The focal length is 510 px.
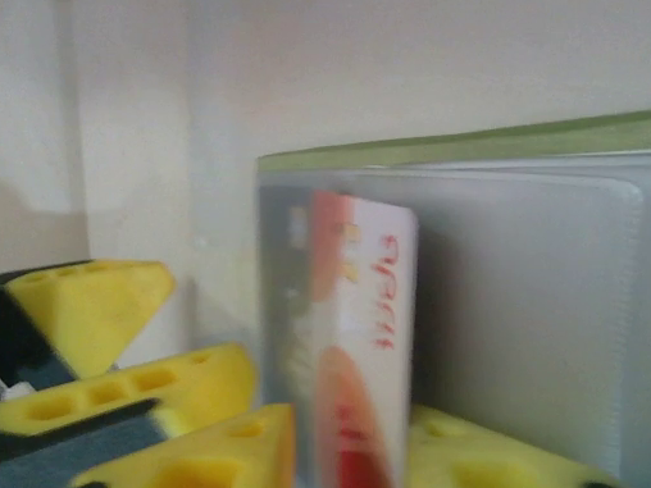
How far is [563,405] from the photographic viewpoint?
3.04 inches

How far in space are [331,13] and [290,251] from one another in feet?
0.213

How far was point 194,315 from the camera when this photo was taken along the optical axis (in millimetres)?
244

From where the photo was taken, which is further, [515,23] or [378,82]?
[378,82]

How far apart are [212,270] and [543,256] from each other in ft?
0.526

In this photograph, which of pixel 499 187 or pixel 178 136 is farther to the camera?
pixel 178 136

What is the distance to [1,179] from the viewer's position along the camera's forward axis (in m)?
0.534

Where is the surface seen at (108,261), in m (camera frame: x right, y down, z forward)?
(-0.097, 0.008, 0.228)

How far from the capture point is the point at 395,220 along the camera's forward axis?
79 millimetres

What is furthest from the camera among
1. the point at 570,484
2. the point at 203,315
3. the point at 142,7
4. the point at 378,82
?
the point at 142,7

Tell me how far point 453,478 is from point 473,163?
0.169 feet

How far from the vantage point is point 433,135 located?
9.8 cm

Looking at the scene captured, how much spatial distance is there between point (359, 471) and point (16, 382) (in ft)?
0.589

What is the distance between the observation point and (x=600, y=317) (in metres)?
0.071

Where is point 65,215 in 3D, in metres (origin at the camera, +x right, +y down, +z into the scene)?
(-0.293, -0.032, 0.574)

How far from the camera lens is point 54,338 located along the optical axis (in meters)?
0.211

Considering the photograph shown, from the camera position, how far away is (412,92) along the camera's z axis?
10.2cm

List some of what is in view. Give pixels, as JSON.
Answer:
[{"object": "credit card", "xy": [368, 365]}]
